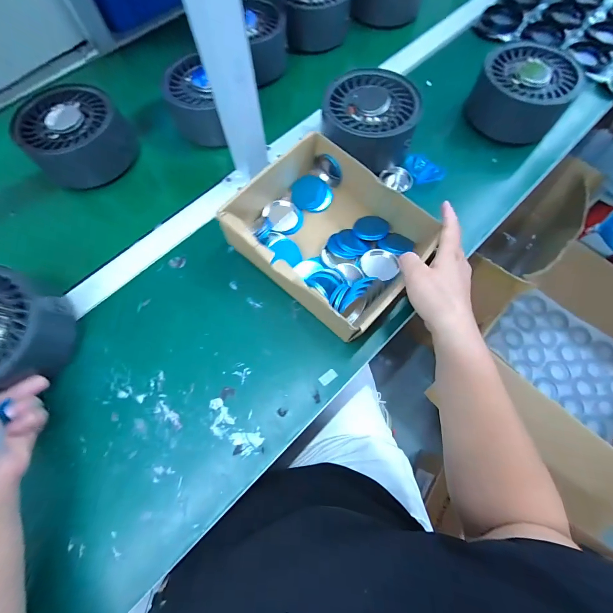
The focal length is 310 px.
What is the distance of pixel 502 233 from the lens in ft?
3.483

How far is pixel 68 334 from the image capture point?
37.9cm

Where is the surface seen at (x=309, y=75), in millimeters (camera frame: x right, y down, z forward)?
(6, -472, 631)

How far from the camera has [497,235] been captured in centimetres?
108.1

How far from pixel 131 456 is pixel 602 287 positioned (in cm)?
169.9

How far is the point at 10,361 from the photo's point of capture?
0.314 m

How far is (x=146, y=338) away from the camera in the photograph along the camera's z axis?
1.269 feet

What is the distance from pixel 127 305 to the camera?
0.402 meters

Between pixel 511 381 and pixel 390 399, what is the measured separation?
40.1 centimetres

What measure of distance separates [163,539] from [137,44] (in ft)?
2.990

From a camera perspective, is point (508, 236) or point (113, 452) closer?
point (113, 452)

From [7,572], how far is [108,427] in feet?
0.416

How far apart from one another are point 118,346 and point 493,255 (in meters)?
1.171

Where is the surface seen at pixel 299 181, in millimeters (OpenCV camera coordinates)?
(-10, -174, 432)

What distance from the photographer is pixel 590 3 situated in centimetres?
61.4

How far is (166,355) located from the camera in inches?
14.88

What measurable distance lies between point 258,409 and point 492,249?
3.566 feet

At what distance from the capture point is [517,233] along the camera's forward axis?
0.994 meters

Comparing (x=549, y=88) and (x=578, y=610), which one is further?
(x=549, y=88)

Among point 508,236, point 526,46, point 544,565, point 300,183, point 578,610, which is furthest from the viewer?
point 508,236

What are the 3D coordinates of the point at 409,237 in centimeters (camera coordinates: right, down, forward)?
(13.7, -9.2, 41.3)

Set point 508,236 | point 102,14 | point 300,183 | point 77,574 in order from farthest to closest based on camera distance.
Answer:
point 508,236
point 102,14
point 300,183
point 77,574
